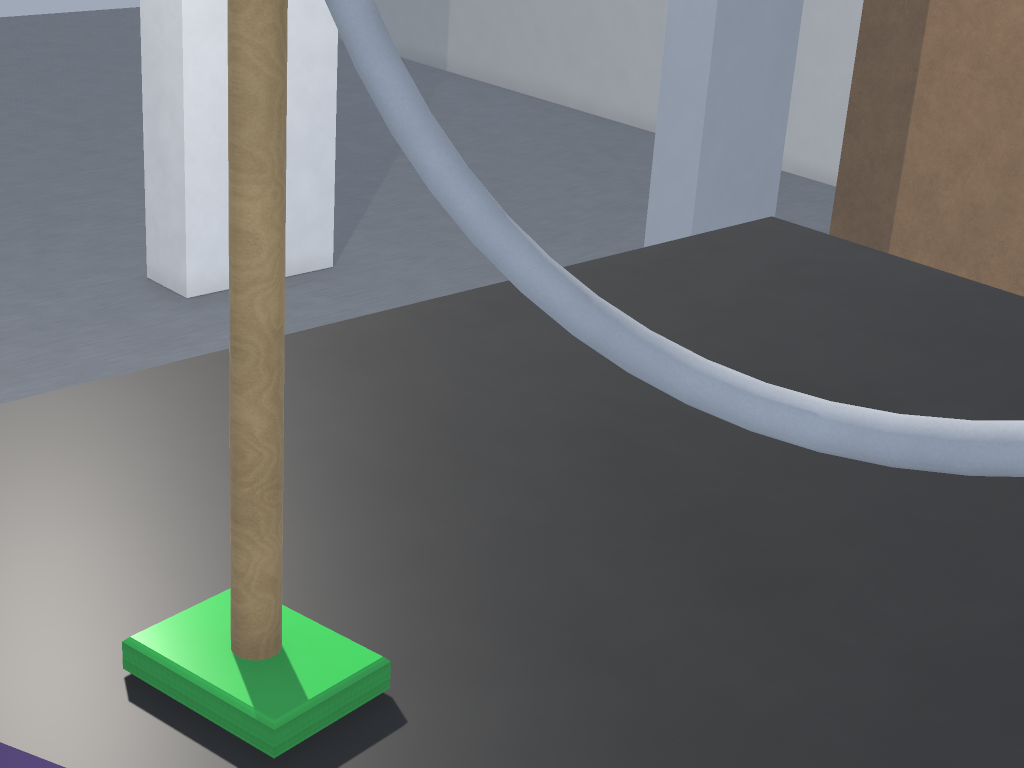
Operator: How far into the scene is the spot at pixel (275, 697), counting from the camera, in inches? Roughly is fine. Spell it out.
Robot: Twenty inches.
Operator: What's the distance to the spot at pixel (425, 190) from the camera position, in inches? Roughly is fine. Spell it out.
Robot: One hundred forty-one inches.
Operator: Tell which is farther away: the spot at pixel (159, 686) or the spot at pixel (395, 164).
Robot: The spot at pixel (395, 164).
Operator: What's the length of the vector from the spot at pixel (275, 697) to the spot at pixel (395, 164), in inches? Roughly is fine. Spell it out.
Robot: One hundred thirty inches.
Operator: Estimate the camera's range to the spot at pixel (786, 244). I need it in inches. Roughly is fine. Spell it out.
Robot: Forty-two inches.
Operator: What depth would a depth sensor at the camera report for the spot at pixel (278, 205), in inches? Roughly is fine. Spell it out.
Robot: Nineteen inches.
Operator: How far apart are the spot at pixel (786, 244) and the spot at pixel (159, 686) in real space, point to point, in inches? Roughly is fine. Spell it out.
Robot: Twenty-six inches.
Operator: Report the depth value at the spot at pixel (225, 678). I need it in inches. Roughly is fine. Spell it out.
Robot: Twenty-one inches.
